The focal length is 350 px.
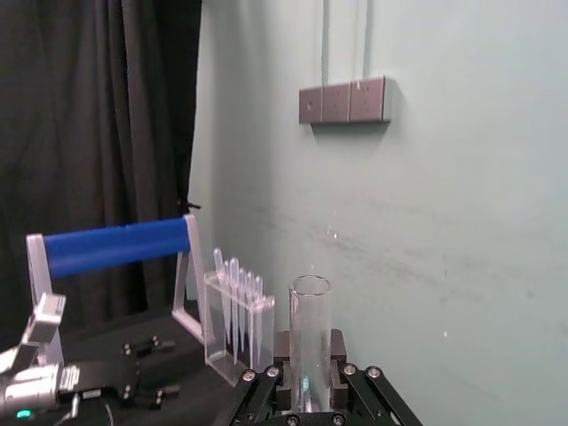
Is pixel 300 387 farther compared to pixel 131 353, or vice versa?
pixel 131 353

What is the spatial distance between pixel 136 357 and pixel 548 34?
786 mm

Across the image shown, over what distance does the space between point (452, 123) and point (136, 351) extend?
0.67 m

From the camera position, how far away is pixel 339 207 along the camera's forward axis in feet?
2.94

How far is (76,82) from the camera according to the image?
1.03 m

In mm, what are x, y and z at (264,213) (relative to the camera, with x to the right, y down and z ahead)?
(-73, -17, 1148)

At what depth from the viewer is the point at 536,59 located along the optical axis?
54.6 cm

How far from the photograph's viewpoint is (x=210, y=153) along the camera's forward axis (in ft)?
4.54

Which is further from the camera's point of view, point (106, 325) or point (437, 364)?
point (106, 325)

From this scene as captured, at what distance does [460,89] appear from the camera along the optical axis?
637 millimetres

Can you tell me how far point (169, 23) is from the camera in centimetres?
110.9

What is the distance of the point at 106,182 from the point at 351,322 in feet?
2.69

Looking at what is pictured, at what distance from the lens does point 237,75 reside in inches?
46.59

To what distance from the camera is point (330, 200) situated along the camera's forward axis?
0.92m

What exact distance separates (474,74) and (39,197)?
1225 mm

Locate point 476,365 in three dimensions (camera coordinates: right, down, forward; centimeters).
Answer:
(36.4, 28.3, 66.9)

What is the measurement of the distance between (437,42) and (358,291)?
1.883ft

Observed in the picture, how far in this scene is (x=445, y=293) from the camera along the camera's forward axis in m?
0.70

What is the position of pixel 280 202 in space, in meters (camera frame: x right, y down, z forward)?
(-0.020, -0.049, 1.079)

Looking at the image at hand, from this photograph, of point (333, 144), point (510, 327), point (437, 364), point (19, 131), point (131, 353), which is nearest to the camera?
point (131, 353)

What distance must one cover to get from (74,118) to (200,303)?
0.73 meters

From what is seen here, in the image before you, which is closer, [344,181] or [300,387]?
[300,387]

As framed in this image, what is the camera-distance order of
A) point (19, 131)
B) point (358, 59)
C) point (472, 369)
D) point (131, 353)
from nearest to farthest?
point (131, 353), point (472, 369), point (358, 59), point (19, 131)
